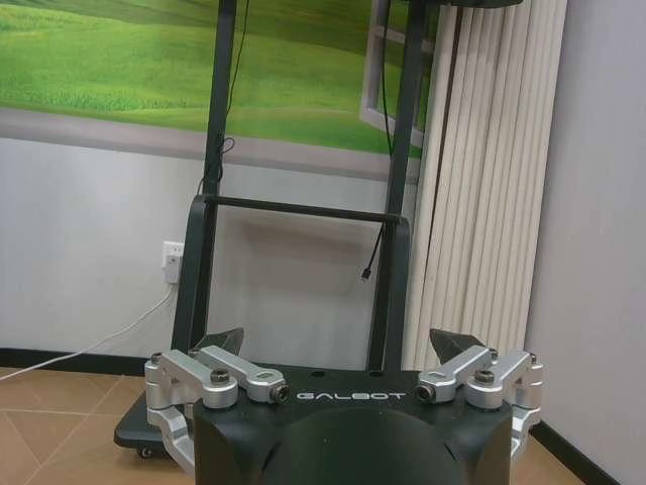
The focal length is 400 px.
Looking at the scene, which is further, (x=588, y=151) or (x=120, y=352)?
(x=120, y=352)

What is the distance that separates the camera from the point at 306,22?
1.16m

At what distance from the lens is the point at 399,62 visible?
47.08 inches

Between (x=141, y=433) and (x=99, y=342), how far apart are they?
513mm

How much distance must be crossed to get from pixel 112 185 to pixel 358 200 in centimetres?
73.9

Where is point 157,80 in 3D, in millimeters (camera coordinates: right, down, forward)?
(-459, -485, 1143)

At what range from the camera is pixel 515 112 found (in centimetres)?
110.8

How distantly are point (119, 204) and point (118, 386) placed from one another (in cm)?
53.8

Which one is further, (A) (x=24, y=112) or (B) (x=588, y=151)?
(A) (x=24, y=112)

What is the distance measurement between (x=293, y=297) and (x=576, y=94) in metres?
1.00

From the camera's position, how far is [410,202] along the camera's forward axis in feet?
4.06

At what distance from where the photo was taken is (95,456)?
2.813ft

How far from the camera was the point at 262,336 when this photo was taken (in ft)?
4.12

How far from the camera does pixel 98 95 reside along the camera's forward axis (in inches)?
44.61

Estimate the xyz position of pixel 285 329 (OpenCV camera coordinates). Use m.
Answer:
(-0.098, 0.265, 1.260)

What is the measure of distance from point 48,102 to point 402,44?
1.05m

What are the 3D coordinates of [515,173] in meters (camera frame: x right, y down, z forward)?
(0.572, -0.211, 1.123)

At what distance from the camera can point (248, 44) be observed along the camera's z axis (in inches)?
45.39

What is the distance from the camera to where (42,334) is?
120.3 cm

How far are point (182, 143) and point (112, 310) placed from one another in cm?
55.2

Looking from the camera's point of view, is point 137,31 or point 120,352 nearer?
point 137,31
